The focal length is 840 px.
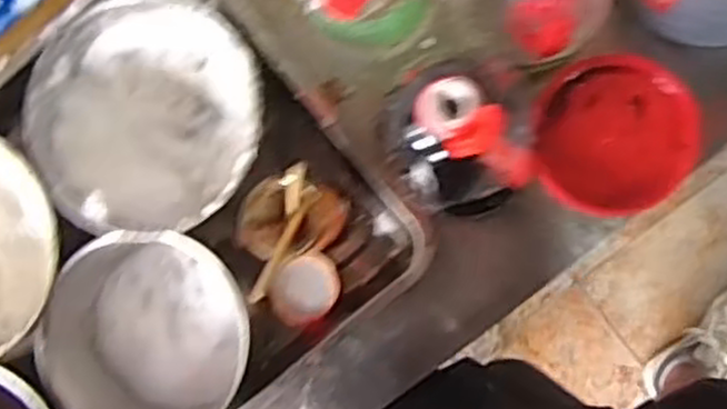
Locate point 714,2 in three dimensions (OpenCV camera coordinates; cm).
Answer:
(27.5, -15.8, 66.3)

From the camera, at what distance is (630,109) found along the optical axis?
29.08 inches

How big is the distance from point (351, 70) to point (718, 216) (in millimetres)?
936

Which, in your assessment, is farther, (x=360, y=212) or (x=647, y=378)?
(x=647, y=378)

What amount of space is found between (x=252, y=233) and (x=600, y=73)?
1.103 feet

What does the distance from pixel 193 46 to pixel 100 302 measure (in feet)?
0.810

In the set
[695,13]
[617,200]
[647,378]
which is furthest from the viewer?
[647,378]

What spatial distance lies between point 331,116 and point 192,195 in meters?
0.150

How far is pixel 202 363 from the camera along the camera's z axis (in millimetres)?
767

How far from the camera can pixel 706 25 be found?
26.43 inches

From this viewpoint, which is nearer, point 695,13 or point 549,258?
point 695,13

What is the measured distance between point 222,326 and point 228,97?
0.210 meters

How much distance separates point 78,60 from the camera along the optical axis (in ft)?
2.360

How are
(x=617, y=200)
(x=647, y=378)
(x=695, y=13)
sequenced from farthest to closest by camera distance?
1. (x=647, y=378)
2. (x=617, y=200)
3. (x=695, y=13)

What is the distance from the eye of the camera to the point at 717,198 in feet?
4.778

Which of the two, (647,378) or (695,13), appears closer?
(695,13)

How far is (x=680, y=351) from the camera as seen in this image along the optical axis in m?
1.341

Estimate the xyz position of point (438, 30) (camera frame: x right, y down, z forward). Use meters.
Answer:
(0.066, -0.153, 0.745)

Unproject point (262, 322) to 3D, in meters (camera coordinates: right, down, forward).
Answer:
(-0.093, 0.110, 0.785)

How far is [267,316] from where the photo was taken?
2.584 ft

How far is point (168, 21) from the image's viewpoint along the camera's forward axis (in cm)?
75.4

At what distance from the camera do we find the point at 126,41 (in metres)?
0.748

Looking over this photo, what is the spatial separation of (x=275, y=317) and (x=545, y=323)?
818 millimetres
